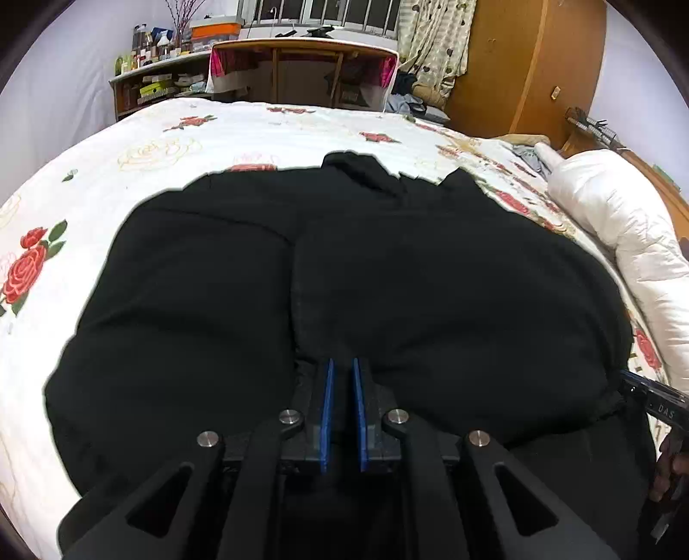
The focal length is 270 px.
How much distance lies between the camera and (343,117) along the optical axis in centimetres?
69.6

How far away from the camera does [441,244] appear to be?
151 mm

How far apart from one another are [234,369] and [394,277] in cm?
9.0

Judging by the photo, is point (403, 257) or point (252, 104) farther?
point (252, 104)

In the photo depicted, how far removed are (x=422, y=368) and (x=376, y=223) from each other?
0.089 m

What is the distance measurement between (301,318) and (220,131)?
0.554m

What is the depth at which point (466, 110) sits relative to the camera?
1.185 metres

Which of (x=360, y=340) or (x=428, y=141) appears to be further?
(x=428, y=141)

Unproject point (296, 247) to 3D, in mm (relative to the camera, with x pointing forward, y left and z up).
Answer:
(149, 25, 28)

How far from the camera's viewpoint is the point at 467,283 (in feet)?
0.454

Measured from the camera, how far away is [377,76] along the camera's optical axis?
33.74 inches

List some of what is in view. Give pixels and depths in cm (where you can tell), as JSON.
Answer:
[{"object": "rolled white duvet", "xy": [625, 241]}, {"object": "wooden wardrobe", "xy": [530, 65]}, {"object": "wooden desk", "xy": [302, 65]}, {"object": "white rose-print cover", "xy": [172, 142], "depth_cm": 39.1}, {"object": "cluttered shelf", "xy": [151, 78]}, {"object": "large black garment", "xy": [345, 276], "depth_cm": 13.6}]

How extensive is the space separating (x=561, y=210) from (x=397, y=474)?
0.887 metres

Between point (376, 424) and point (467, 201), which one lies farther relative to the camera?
point (467, 201)

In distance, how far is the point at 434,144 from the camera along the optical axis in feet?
2.135

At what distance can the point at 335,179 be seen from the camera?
0.241 metres

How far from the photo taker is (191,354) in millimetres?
101

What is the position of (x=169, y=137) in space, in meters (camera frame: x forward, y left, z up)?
(0.412, 0.374, 0.347)
